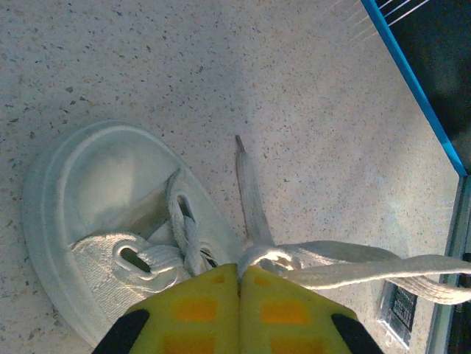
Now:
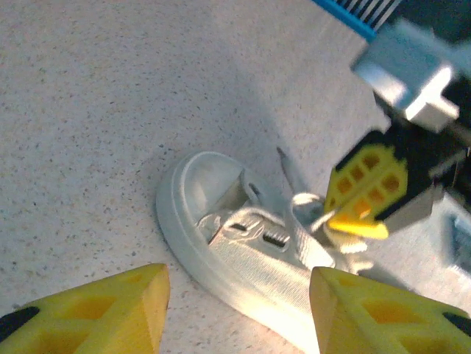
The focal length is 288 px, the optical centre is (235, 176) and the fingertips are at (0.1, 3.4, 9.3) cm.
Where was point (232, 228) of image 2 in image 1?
[130, 264]
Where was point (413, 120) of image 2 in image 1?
out of view
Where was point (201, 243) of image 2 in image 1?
[71, 275]
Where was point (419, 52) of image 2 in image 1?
out of view
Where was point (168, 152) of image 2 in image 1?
[79, 102]
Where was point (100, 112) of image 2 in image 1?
out of view
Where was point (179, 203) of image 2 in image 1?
[50, 205]
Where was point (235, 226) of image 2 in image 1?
[134, 261]
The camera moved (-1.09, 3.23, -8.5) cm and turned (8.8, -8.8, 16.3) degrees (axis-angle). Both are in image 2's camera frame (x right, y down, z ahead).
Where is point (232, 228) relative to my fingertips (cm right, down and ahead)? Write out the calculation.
In image 1: (130, 264)
Lens distortion: small
Without the rotation = (130, 264) rotated by (-8.8, 8.8, -16.3) degrees = (208, 331)
Parallax in y = 331 − 228 = 103 px
Pixels from centre = 331 − 176 = 155 px
Depth = (focal length × move down − pixels from centre × move ahead) / parallax = (288 × 3.23 − 155 × (-8.5)) / 103 = (930.24 − (-1317.5)) / 103 = 2247.74 / 103 = 21.8 cm
Right of the camera = (x − centre x) × depth / focal length = (232 − 235) × 21.8 / 288 = -0.2 cm
Down from the camera = (y − centre y) × depth / focal length = (228 − 176) × 21.8 / 288 = 3.9 cm
Offset = (right, down, depth) − fingertips = (-0.2, 3.9, 21.8) − (0.1, 3.4, 9.3) = (-0.3, 0.5, 12.5) cm
Between the fingers? no
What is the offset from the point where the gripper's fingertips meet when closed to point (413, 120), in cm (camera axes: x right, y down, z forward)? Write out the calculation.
In image 1: out of view, so can't triangulate
Estimated depth ≈ 12.1 cm
Right of the camera = (x − centre x) × depth / focal length = (413 − 235) × 12.1 / 288 = 7.5 cm
Down from the camera = (y − centre y) × depth / focal length = (120 − 176) × 12.1 / 288 = -2.4 cm
Offset = (right, down, depth) − fingertips = (7.5, -2.4, 12.1) − (0.1, 3.4, 9.3) = (7.4, -5.8, 2.8) cm
Between the fingers? no
